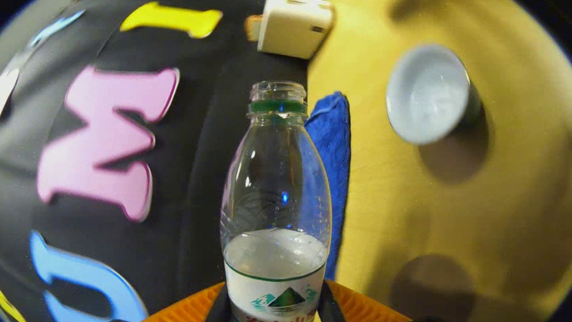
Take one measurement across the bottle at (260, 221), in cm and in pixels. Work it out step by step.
Real span ≈ 5.4 cm
Edges: (220, 221), (331, 221)
Span in the image = 331 - 220 = 111 px
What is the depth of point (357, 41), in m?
0.308
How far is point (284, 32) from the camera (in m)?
0.432
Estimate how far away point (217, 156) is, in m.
0.443
